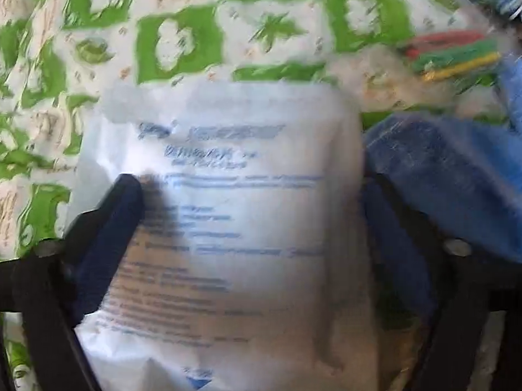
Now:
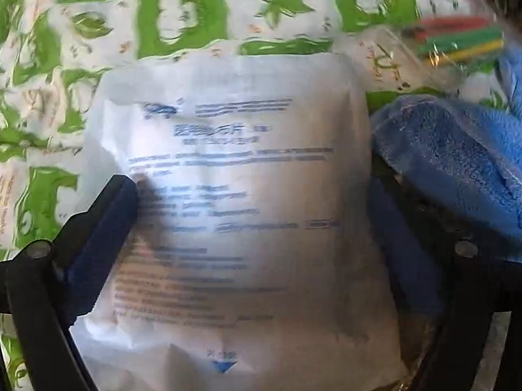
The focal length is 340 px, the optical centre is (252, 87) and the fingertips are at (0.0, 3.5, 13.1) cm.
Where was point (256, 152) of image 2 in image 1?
[244, 178]
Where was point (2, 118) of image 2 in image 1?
[11, 140]
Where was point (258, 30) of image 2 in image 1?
[252, 54]
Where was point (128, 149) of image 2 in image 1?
[122, 167]
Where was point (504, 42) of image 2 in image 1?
[499, 54]
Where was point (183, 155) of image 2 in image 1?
[172, 175]
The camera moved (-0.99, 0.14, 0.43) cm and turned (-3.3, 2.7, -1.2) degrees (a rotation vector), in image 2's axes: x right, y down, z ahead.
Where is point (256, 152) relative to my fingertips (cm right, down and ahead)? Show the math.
Match in image 1: (244, 178)
Lens distortion: small
Corrected for the turn = (244, 178) rotated by (3.3, -2.7, 1.2) degrees = (226, 157)
Shift in x = 226 - 256 = -30 px
Pixels from centre = 226 - 252 = -26 px
Depth = (focal length × move right - pixels from centre × move ahead) / shift = (340 × (-0.99) - (-26) × 0.43) / (-30) = (-336.6 - (-11.18)) / (-30) = -325.42 / (-30) = 10.8 cm
Right of the camera = (x - centre x) × depth / focal length = (256 - 252) × 10.8 / 340 = 0.1 cm
Down from the camera = (y - centre y) × depth / focal length = (152 - 87) × 10.8 / 340 = 2.1 cm
From the fingertips = (right, down, depth) - fingertips = (0.1, 2.1, 10.8) - (0.0, 3.5, 13.1) = (0.1, -1.4, -2.3) cm
Would the fingertips close on that exact spot? no
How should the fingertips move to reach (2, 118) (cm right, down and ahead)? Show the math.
Match in image 1: (11, 140)
Lens distortion: large, but it has little effect on this depth
Corrected for the turn = (11, 140) rotated by (3.3, -2.7, 1.2) degrees = (-13, 116)
Shift in x = -13 - 2 = -15 px
Pixels from centre = -13 - 252 = -265 px
Depth = (focal length × move right - pixels from centre × move ahead) / shift = (340 × (-0.99) - (-265) × 0.43) / (-15) = (-336.6 - (-113.95)) / (-15) = -222.65 / (-15) = 14.8 cm
Right of the camera ≈ -13.6 cm
Down from the camera ≈ 1.7 cm
From the fingertips = (right, down, depth) - fingertips = (-13.6, 1.7, 14.8) - (0.0, 3.5, 13.1) = (-13.6, -1.8, 1.7) cm
Would the fingertips close on that exact spot? no
